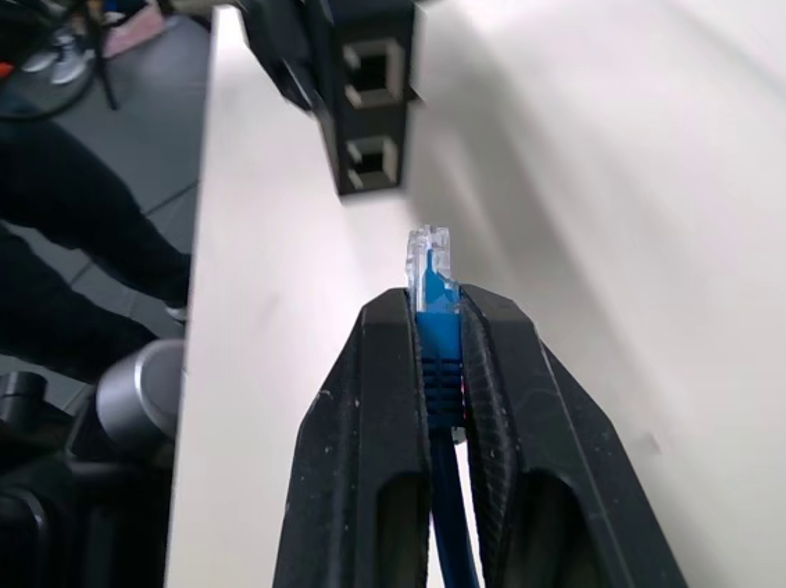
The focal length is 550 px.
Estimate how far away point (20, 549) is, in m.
0.296
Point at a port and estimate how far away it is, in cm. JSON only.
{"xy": [375, 61], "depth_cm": 12.1}
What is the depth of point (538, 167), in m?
0.227
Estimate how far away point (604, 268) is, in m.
0.194
